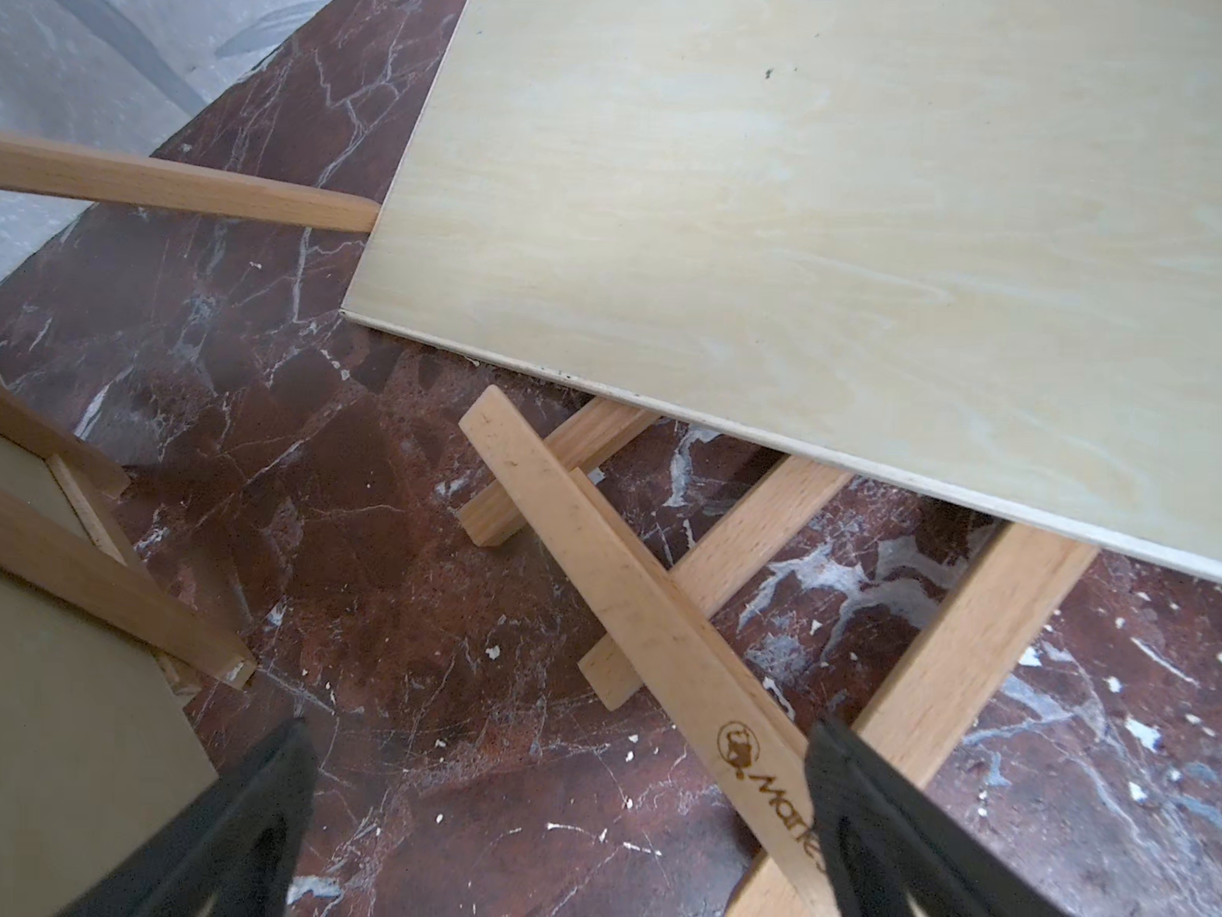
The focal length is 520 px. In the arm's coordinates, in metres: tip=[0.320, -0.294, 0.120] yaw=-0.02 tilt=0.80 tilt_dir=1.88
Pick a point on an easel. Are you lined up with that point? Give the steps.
Easel: at (979, 631)
Spot straight below the gripper: (656, 673)
Offset right in the image: about 0.096 m
Offset up in the image: about 0.016 m
Image right, in the arm's axes = (cos(yaw), sin(yaw)) = (cos(-0.02), sin(-0.02)) = (1.000, -0.020)
Image up, in the arm's axes = (-sin(yaw), cos(yaw)) = (0.020, 1.000)
Move = offset right * image right + offset up * image up = 0.096 * (1.000, -0.020) + 0.016 * (0.020, 1.000) = (0.096, 0.014) m
Target = tip + move = (0.320, -0.294) + (0.096, 0.014) = (0.416, -0.280) m
Distance to move = sqrt(0.096^2 + 0.014^2) = 0.097 m
Lined up (within 0.02 m)? 0.097 >= 0.02, so no
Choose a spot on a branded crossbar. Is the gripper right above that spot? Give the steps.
Branded crossbar: at (630, 607)
Spot straight below the gripper: (656, 673)
Offset right in the image: about 0.001 m
Offset up in the image: about 0.023 m
Image right, in the arm's axes = (cos(yaw), sin(yaw)) = (cos(-0.02), sin(-0.02)) = (1.000, -0.020)
Image up, in the arm's axes = (-sin(yaw), cos(yaw)) = (0.020, 1.000)
Move = offset right * image right + offset up * image up = 0.001 * (1.000, -0.020) + 0.023 * (0.020, 1.000) = (0.001, 0.023) m
Target = tip + move = (0.320, -0.294) + (0.001, 0.023) = (0.321, -0.271) m
Distance to move = sqrt(0.001^2 + 0.023^2) = 0.023 m
Lined up (within 0.02 m)? 0.023 >= 0.02, so no
